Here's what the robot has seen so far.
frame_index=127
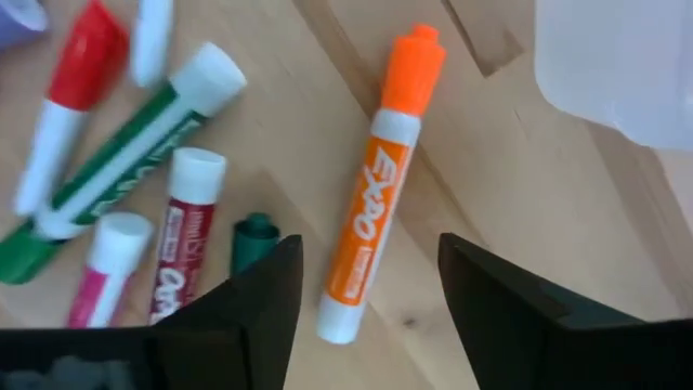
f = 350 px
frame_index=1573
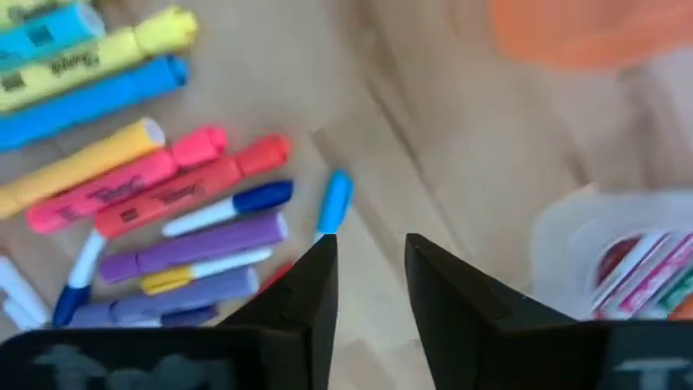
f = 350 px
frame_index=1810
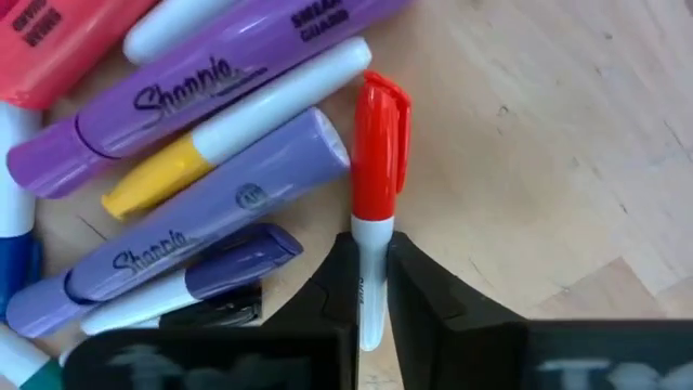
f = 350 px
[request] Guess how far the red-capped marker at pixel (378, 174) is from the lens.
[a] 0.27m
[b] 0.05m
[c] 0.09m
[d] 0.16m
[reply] [c]
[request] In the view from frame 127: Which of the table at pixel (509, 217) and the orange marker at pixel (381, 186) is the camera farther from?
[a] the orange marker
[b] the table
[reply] [b]
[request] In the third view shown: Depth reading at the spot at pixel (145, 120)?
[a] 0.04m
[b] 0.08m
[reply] [b]
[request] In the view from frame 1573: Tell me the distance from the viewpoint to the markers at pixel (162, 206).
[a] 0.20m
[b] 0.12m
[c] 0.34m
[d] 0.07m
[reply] [a]
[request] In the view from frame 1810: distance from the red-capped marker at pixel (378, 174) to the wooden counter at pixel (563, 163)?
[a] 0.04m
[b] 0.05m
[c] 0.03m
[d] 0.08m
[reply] [b]
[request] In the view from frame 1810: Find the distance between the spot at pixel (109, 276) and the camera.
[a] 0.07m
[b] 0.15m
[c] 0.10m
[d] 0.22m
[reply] [c]
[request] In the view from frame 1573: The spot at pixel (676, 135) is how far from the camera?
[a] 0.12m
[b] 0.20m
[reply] [b]
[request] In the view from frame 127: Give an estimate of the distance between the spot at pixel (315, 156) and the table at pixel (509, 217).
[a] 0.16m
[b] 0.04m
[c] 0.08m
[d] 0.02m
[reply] [c]
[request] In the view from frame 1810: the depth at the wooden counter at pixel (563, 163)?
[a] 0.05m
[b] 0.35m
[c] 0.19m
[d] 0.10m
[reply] [d]
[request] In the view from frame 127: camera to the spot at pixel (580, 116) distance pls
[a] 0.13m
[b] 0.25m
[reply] [a]
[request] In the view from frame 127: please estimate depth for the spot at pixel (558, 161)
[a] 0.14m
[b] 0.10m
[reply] [a]
